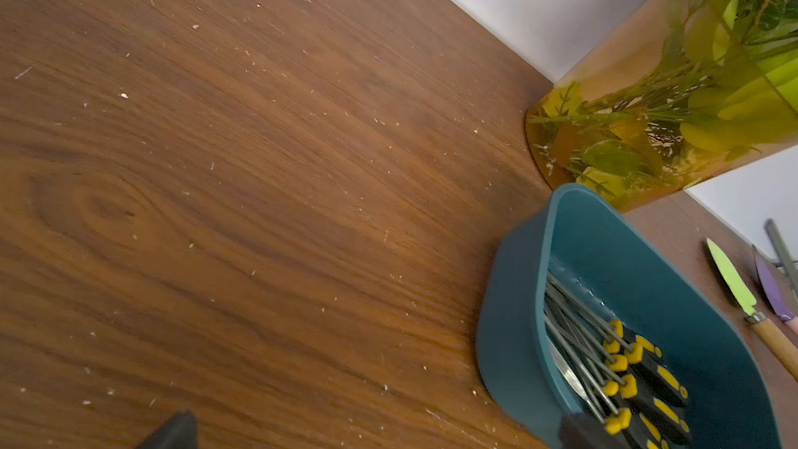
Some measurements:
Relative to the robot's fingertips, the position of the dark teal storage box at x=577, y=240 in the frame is higher.
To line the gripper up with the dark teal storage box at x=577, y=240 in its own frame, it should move 164 millimetres right and 68 millimetres down.
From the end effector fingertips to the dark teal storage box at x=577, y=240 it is 264 millimetres.
